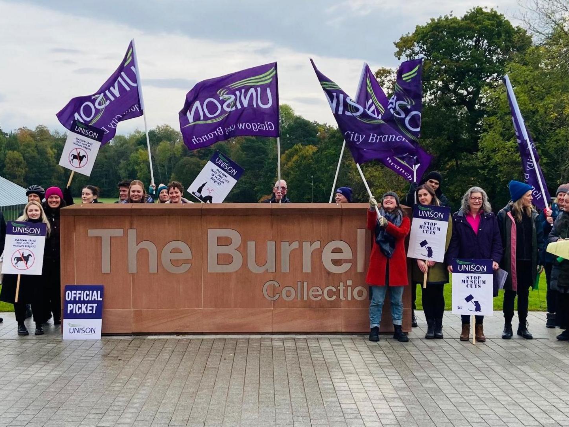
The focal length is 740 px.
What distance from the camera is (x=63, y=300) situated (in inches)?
385

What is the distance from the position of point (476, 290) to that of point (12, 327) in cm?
644

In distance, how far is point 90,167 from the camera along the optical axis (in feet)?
37.7

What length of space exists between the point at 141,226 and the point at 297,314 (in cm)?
237

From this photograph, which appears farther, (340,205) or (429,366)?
(340,205)

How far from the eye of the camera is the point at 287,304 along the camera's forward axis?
32.5 feet

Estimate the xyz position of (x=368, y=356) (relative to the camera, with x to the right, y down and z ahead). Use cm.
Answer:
(98, 166, 860)

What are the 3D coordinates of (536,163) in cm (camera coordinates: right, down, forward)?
(374, -74, 1086)

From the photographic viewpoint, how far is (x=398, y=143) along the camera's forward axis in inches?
400

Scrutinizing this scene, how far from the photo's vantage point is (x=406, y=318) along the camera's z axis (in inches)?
389

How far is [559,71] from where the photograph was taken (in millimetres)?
33117

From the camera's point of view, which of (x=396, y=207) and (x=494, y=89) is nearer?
(x=396, y=207)

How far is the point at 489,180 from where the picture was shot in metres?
45.1

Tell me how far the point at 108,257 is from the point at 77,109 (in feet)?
9.50

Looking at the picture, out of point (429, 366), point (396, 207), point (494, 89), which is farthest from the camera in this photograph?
point (494, 89)

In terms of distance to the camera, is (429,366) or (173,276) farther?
(173,276)

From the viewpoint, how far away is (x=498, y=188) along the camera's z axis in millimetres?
44510

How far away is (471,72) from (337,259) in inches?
1498

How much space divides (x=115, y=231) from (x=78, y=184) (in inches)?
2523

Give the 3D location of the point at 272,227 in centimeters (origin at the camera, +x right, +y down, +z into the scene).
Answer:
(-15, 19, 989)

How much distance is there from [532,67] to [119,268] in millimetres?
36223

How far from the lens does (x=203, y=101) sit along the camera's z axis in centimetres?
1051

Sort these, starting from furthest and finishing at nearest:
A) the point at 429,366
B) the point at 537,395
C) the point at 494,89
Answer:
the point at 494,89 → the point at 429,366 → the point at 537,395
